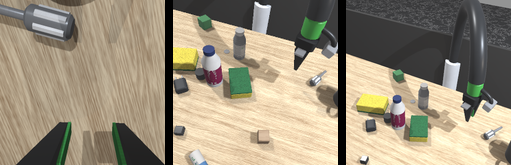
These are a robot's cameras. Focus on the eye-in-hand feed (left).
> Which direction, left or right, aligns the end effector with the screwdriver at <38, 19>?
That's left.
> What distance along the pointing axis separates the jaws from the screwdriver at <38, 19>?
Something like 54 millimetres.
